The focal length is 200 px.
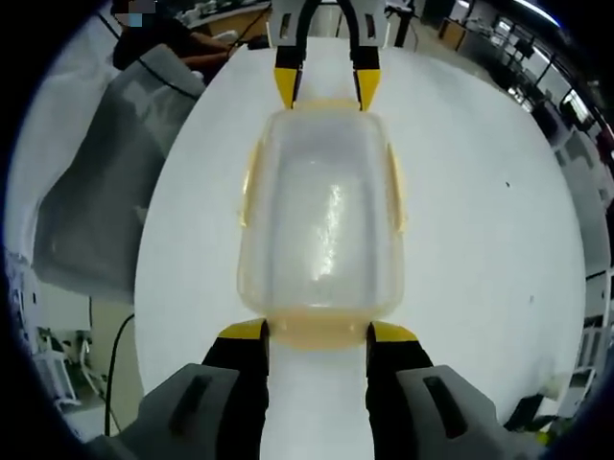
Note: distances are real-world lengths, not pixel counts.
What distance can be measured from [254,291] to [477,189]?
0.325 m

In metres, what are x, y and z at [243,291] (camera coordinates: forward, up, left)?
(0.187, -0.059, 0.073)

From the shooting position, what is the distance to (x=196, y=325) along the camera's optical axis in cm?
17.6

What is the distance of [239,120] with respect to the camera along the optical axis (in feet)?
0.849

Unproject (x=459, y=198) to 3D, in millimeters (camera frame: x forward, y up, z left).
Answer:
(222, 46, -192)

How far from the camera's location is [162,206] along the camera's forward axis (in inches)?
8.54

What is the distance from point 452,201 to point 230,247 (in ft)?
0.899

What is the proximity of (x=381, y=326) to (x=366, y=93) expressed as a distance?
18.1 cm

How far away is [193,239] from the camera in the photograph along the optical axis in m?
0.204

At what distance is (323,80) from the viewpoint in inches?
11.44

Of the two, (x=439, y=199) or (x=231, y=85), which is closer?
(x=439, y=199)

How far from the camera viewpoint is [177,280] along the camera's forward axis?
0.190 meters

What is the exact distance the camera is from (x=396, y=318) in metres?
0.181

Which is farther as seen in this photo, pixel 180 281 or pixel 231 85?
pixel 231 85

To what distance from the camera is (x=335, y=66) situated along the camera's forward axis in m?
0.311

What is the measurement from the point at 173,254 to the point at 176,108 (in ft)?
1.021

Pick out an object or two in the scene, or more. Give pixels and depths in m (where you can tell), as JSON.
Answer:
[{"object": "grey fabric-covered chair", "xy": [106, 182]}, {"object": "white table", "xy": [480, 249], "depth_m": 0.201}, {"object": "clear plastic food container", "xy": [321, 220]}]

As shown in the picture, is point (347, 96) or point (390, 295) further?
point (347, 96)
